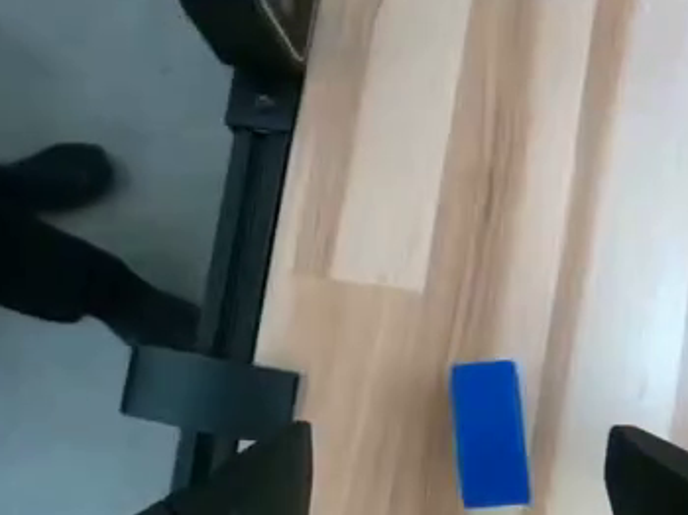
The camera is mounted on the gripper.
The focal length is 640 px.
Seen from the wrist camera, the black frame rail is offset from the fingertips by 6.6 cm left.
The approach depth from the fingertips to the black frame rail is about 12.0 cm.
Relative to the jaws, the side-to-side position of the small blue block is 1.0 cm right.
